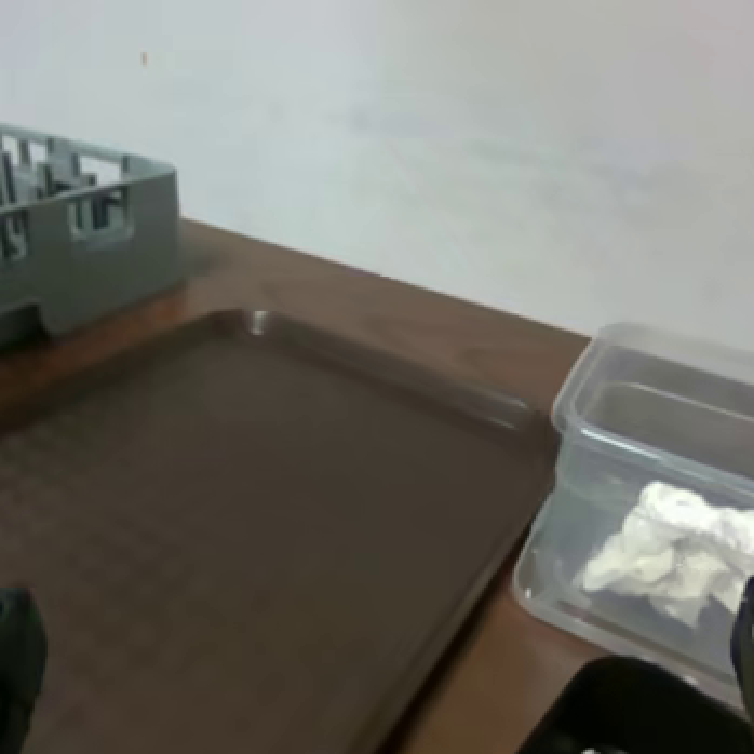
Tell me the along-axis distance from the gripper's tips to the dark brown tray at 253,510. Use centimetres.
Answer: 23.9 centimetres
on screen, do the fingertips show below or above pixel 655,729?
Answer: above
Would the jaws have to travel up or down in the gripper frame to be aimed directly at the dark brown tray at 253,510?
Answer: down
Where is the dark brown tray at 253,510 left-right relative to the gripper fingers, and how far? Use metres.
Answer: left: 0.065 metres
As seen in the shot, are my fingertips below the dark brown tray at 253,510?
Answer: yes
